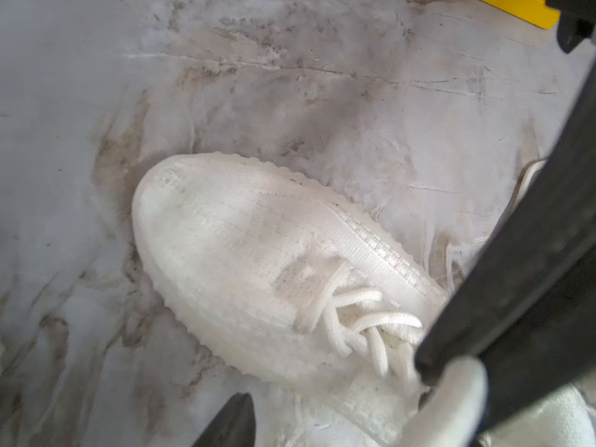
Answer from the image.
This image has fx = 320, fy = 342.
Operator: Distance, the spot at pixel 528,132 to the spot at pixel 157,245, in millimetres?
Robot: Approximately 252 mm.
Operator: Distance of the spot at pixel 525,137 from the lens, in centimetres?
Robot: About 21.6 cm from the camera.
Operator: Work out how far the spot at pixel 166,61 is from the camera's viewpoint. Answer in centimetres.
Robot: That's 19.2 cm.
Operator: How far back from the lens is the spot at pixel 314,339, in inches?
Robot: That's 4.6 in.
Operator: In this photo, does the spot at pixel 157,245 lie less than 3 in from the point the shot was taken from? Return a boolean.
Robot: false
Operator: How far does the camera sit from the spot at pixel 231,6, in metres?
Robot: Around 0.208 m.
